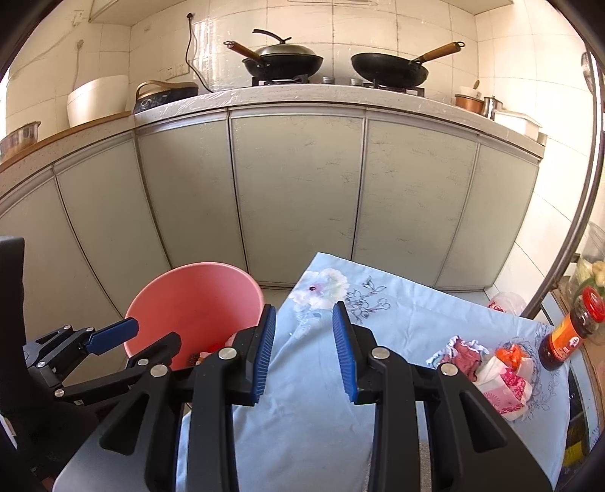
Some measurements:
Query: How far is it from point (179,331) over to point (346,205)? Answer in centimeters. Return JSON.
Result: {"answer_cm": 58.7}
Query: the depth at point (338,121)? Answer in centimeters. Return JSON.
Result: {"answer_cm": 57.2}
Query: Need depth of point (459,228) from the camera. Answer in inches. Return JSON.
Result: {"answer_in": 28.4}
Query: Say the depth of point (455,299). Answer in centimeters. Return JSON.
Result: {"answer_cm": 29.6}
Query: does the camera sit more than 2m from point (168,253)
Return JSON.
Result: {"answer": false}
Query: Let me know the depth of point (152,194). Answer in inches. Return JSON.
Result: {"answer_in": 28.9}
